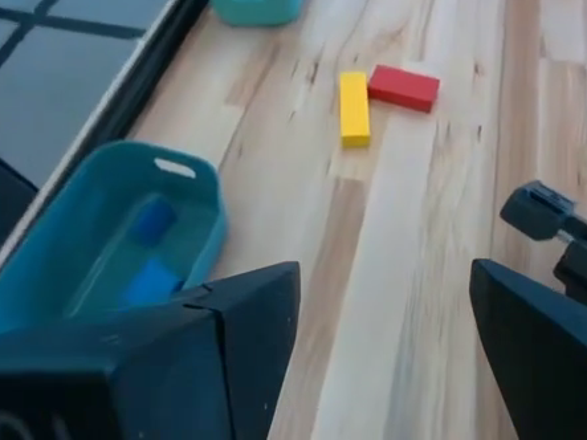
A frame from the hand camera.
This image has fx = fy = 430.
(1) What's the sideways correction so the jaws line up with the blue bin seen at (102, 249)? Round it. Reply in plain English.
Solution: 8 in to the left to line up with the blue bin seen at (102, 249).
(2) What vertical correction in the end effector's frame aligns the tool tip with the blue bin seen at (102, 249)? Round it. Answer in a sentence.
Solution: The gripper's vertical error to the blue bin seen at (102, 249), expressed in its own frame, is 3 in down.
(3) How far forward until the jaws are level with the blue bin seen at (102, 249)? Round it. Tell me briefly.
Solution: About 8 in.
